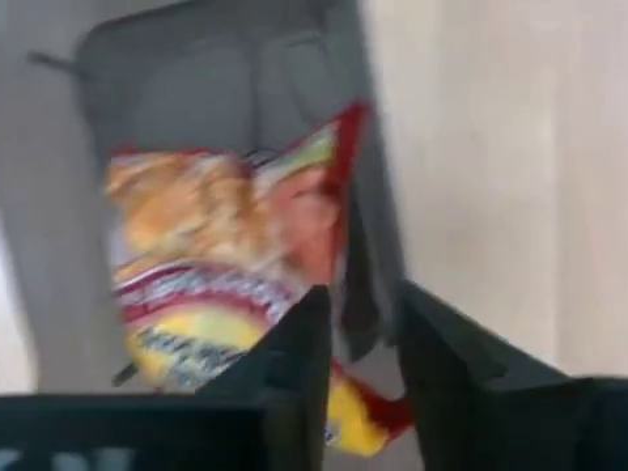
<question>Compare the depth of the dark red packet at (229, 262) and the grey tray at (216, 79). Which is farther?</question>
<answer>the grey tray</answer>
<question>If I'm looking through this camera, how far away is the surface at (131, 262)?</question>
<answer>15.0 cm</answer>
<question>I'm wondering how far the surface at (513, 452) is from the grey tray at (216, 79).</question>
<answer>18.2 cm</answer>
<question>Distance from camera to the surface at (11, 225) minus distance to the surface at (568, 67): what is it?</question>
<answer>3.9 cm</answer>
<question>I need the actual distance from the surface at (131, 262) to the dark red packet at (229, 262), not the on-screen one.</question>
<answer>3.7 cm</answer>
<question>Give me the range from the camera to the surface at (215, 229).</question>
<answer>14.4 cm</answer>
